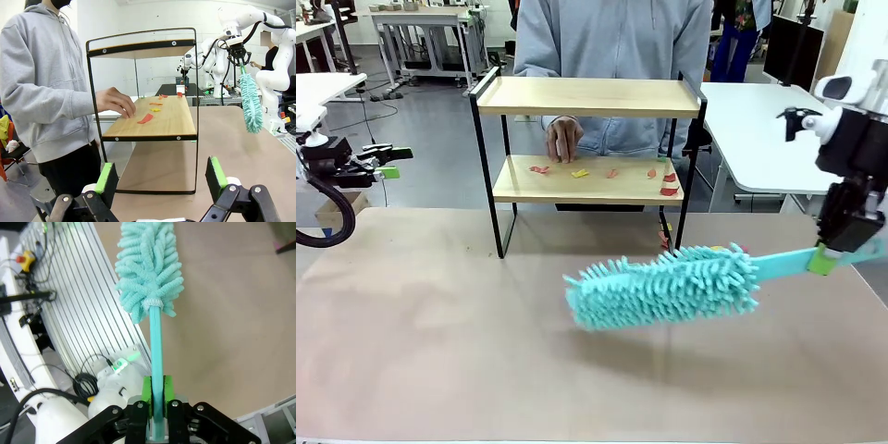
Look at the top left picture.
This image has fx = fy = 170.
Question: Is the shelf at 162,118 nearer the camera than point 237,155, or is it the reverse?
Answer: shelf at 162,118

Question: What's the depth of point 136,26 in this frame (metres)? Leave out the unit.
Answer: 3.245

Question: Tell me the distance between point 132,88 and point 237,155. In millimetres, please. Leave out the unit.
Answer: 3152

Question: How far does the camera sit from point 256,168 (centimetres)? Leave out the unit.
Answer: 41.3

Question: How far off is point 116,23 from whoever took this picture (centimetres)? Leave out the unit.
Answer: 300.3

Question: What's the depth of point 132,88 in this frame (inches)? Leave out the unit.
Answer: 138.1

